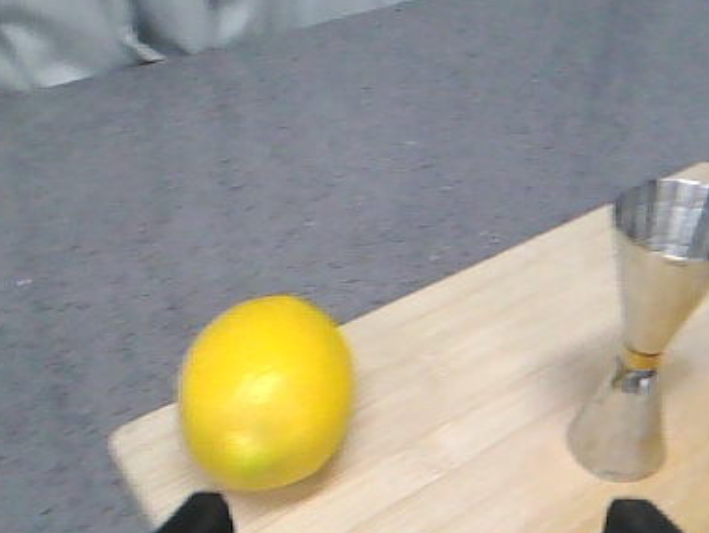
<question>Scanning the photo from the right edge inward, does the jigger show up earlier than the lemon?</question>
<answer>yes</answer>
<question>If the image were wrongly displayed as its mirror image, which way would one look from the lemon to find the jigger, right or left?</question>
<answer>left</answer>
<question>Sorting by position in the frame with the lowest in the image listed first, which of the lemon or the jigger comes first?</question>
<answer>the lemon</answer>
